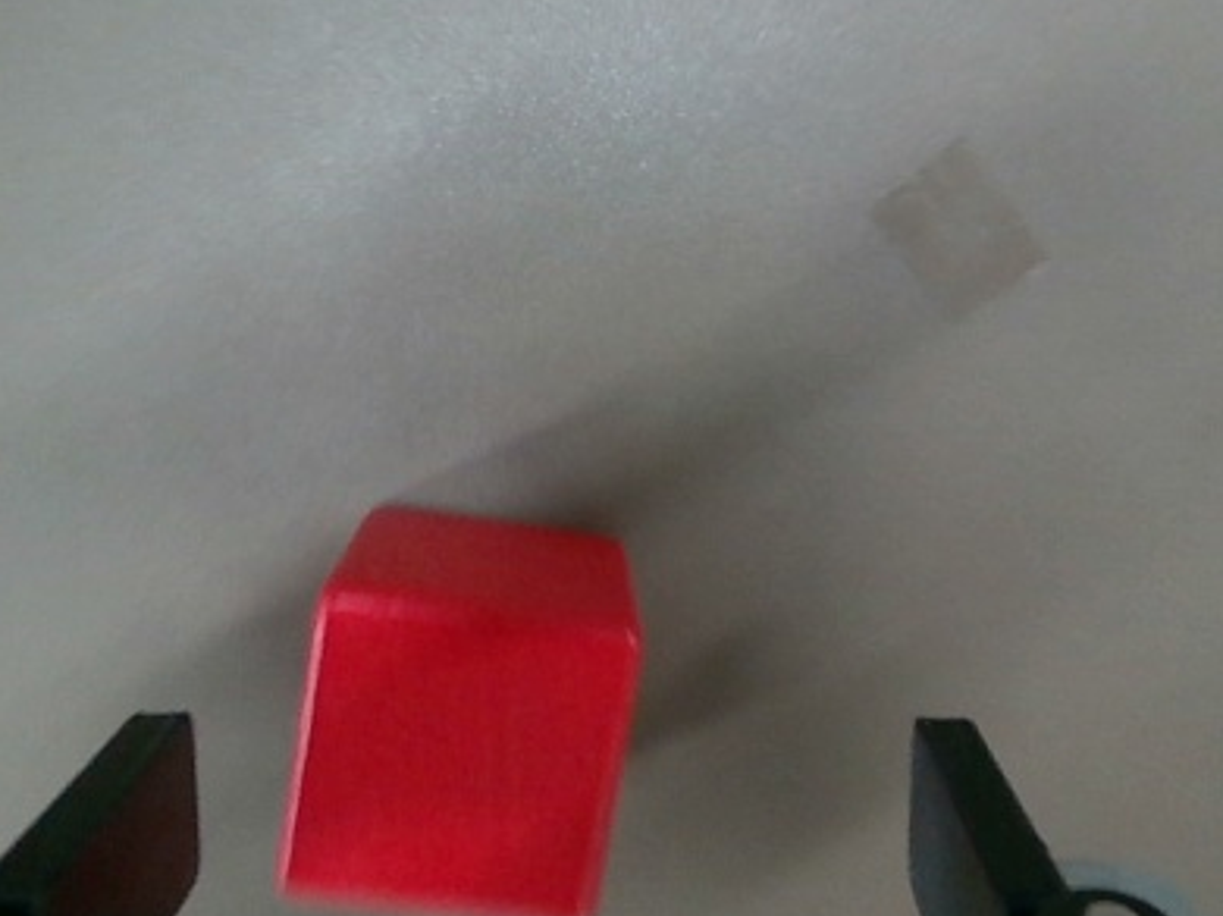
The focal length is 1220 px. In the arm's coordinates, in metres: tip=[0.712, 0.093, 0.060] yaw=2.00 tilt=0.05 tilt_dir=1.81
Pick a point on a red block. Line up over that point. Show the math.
Red block: pixel (475, 650)
Going straight down, the gripper lands at: (559, 682)
Gap right in the image: about -0.013 m
Gap up in the image: about 0.006 m
Image right, in the arm's axes = (cos(yaw), sin(yaw)) = (cos(2.00), sin(2.00)) = (-0.416, 0.909)
Image up, in the arm's axes = (-sin(yaw), cos(yaw)) = (-0.909, -0.416)
Move = gap right * image right + gap up * image up = -0.013 * (-0.416, 0.909) + 0.006 * (-0.909, -0.416) = (0.000, -0.014) m
New position = tip + move = (0.712, 0.093) + (0.000, -0.014) = (0.712, 0.079) m
Distance to move = sqrt(0.000^2 + (-0.014)^2) = 0.014 m
Lined up to begin with (within 0.02 m)? 0.014 < 0.02, so yes
